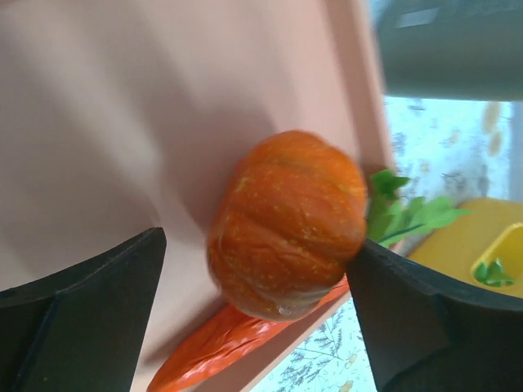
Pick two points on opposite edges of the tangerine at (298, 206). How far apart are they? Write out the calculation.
True size ≈ 7.5 cm
Edge pixels: (237, 309), (334, 147)
Apparent size = √((334 - 237)² + (309 - 147)²) = 189 px
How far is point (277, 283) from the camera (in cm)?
11.2
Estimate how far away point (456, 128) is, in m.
0.300
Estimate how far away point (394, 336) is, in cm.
9.6
